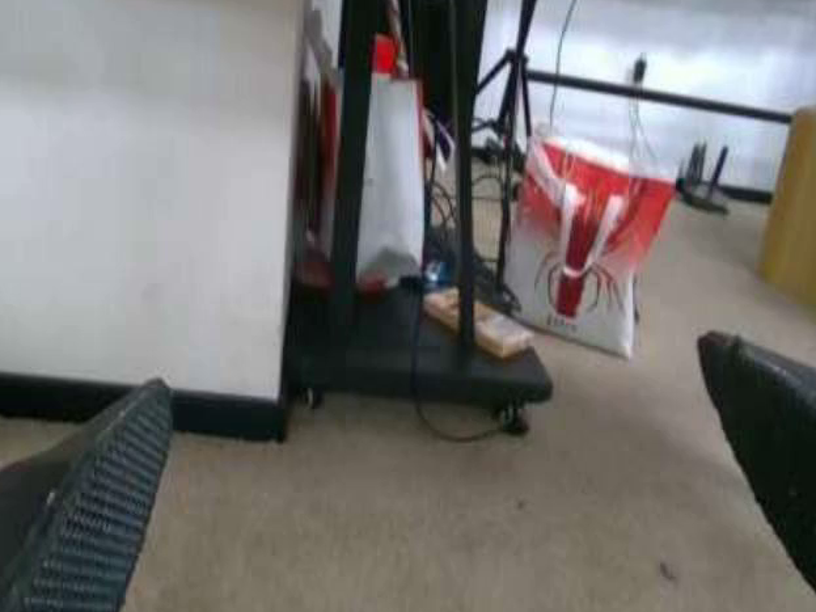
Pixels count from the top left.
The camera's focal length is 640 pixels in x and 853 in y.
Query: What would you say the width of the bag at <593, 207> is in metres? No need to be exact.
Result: Close to 0.3 m.
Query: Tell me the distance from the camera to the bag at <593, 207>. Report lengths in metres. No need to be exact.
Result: I'd estimate 1.3 m.
